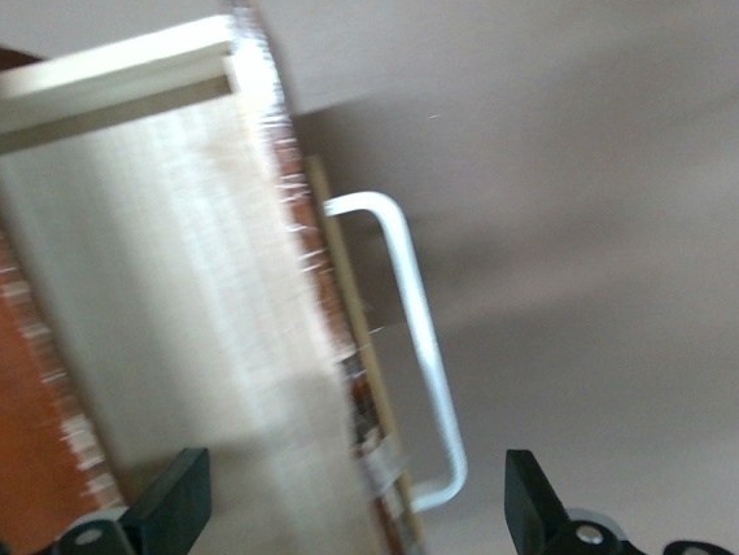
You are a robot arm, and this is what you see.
The spot at (488,265) lies at roughly 38.5 centimeters from the camera.
In this image, the depth of the spot at (738,397) is roughly 40.5 centimeters.
Of the spot at (244,189) and the spot at (200,480), the one nearer the lens is the spot at (200,480).
Going straight from the spot at (200,480) to the spot at (244,189) covers 12.3 centimeters.
The spot at (345,449) has a depth from the camera of 24.7 centimeters.
In camera coordinates, the spot at (42,140) has a depth of 21.8 centimeters.
Seen from the camera, the spot at (532,365) lies at a depth of 40.3 centimeters.
The spot at (345,449) and the spot at (738,397) are 35.8 centimeters apart.
